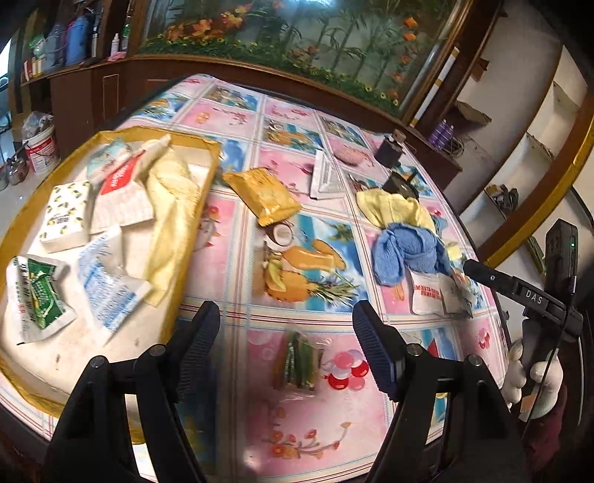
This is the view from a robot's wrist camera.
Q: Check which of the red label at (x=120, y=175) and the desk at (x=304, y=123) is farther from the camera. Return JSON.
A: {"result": "desk"}
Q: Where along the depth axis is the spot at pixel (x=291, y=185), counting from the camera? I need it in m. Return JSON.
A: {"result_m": 0.313}
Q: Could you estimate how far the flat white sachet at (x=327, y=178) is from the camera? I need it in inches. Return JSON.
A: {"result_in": 11.9}
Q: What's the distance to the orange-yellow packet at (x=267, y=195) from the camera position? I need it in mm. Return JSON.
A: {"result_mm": 241}
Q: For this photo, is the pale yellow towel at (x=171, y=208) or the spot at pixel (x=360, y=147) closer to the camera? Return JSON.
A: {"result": "pale yellow towel at (x=171, y=208)"}
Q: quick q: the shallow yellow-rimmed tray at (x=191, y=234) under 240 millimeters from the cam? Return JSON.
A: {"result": true}
